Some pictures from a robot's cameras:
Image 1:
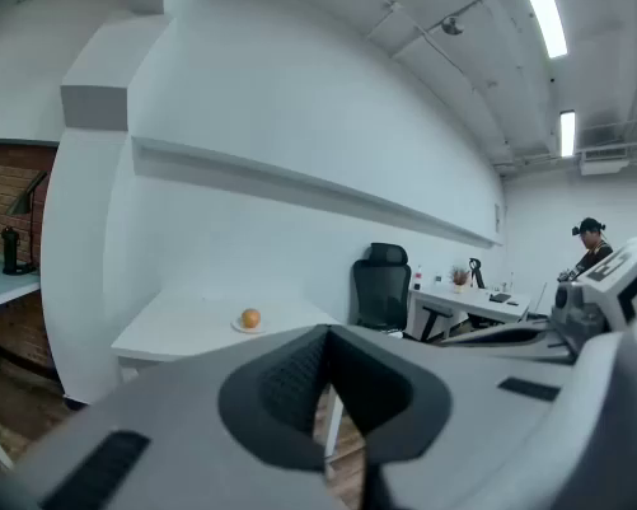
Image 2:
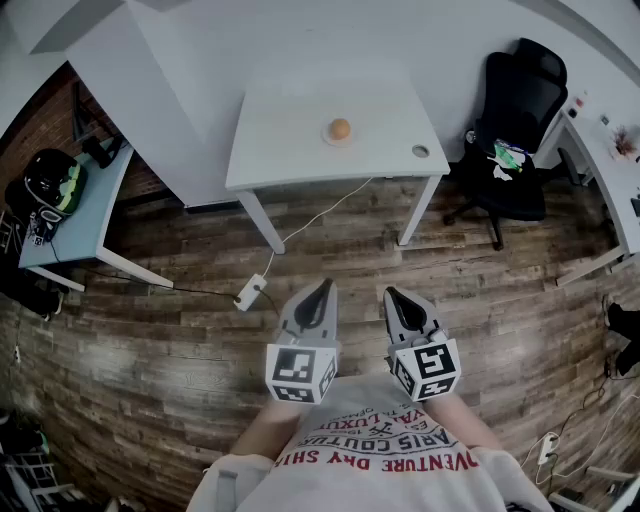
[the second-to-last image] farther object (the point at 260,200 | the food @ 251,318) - the point at 260,200
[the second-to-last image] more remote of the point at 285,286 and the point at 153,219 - the point at 285,286
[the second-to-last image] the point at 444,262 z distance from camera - 208.1 centimetres
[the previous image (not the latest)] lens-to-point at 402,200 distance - 139.6 centimetres
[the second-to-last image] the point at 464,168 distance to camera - 202.1 centimetres
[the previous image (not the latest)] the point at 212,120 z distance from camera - 74.0 centimetres
